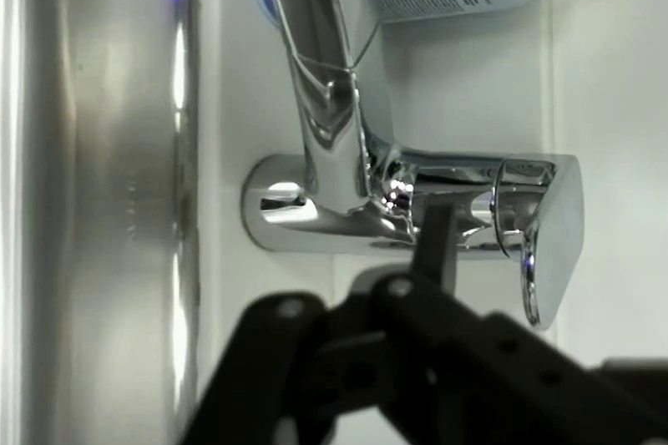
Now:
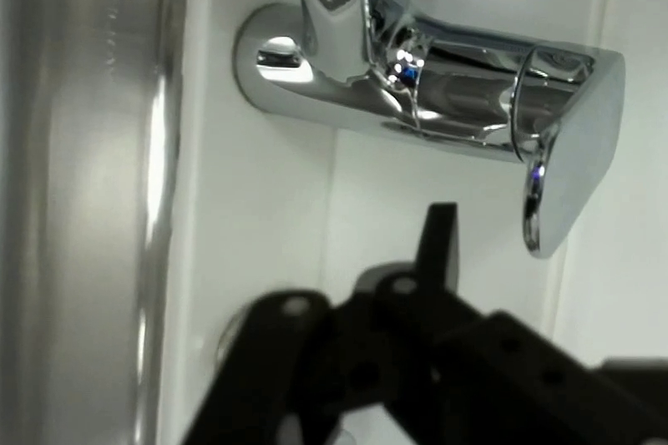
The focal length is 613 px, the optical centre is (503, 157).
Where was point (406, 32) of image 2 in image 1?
[395, 165]
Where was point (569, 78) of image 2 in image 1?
[538, 182]
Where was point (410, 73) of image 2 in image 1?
[403, 197]
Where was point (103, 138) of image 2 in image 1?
[126, 297]
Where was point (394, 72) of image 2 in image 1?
[391, 199]
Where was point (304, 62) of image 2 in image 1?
[308, 200]
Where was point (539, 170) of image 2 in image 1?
[530, 259]
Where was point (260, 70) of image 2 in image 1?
[266, 215]
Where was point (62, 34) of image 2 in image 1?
[83, 209]
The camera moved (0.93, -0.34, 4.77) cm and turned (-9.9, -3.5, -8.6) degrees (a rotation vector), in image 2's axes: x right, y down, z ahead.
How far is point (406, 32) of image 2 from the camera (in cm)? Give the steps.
In image 1: (395, 165)
Lens distortion: small
Corrected for the turn = (395, 165) rotated by (9.9, 3.5, 8.6) degrees = (440, 45)
Parallax in x = 440 - 406 = 34 px
Pixels from centre = 440 - 503 = -63 px
Depth = (focal length · move right - pixels from centre · move ahead) / parallax = (613 · 0.93 - (-63) · 4.77) / 34 = (570.09 - (-300.51)) / 34 = 870.6 / 34 = 25.6 cm
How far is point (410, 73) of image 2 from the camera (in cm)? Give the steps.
In image 1: (403, 197)
Lens distortion: small
Corrected for the turn = (403, 197) rotated by (9.9, 3.5, 8.6) degrees = (444, 79)
Parallax in x = 444 - 410 = 34 px
Pixels from centre = 444 - 503 = -59 px
Depth = (focal length · move right - pixels from centre · move ahead) / parallax = (613 · 0.93 - (-59) · 4.77) / 34 = (570.09 - (-281.43)) / 34 = 851.52 / 34 = 25.0 cm
